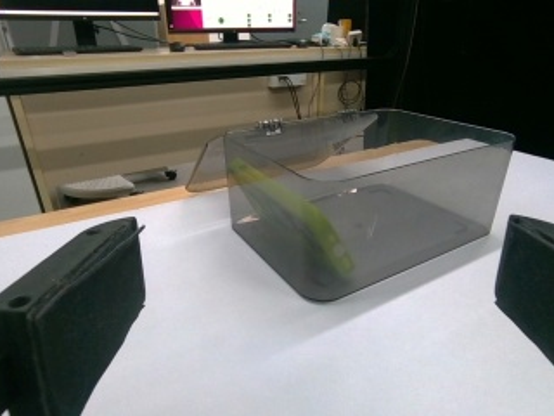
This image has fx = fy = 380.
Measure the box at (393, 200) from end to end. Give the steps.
True span ≈ 25.4 cm
Endpoints: (230, 217), (499, 190)
Apparent span = √((499 - 230)² + (217 - 190)²) = 270 px
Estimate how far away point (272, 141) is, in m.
0.394
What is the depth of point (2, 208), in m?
1.253
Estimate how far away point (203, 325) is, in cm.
26.1
